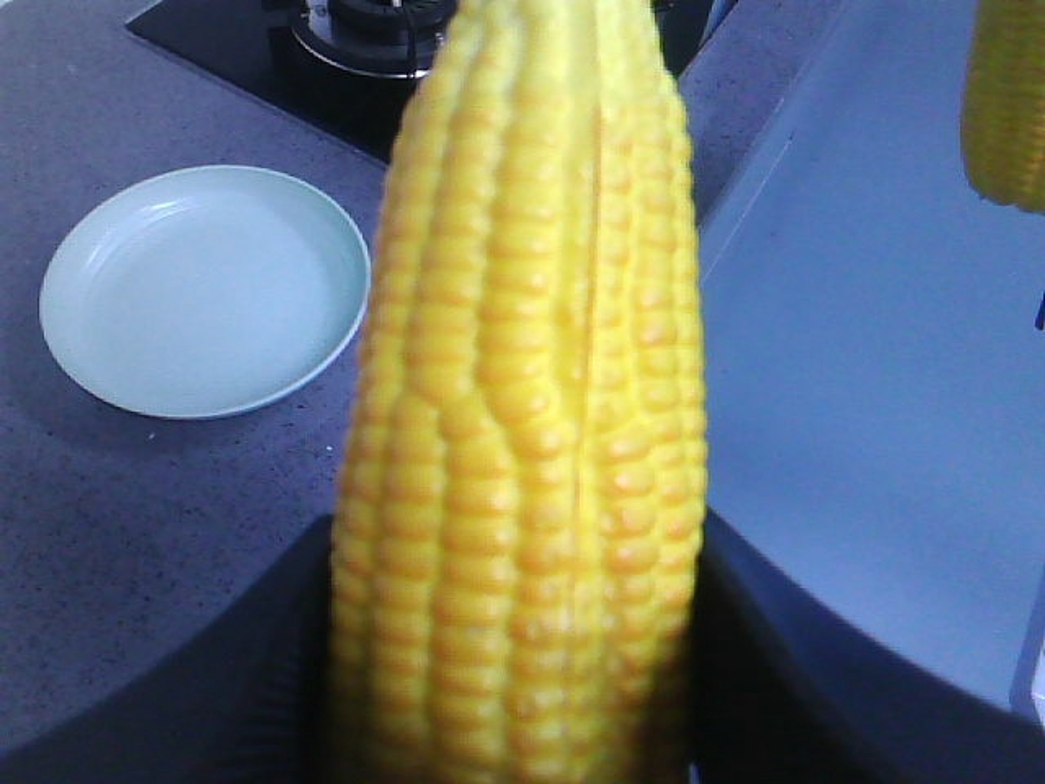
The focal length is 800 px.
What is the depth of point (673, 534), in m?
0.10
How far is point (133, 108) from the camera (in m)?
0.63
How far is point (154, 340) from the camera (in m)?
0.51
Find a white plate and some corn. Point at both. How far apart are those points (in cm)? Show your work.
White plate: at (204, 293), depth ≈ 53.4 cm
Corn: at (520, 507), depth ≈ 8.4 cm
Difference in the image plane ≈ 20.4 cm
Depth difference = 53.4 - 8.4 = 45.0 cm
Total distance = sqrt(difference in the image plane^2 + depth difference^2) = sqrt(20.4^2 + 45.0^2) = 49.4 cm
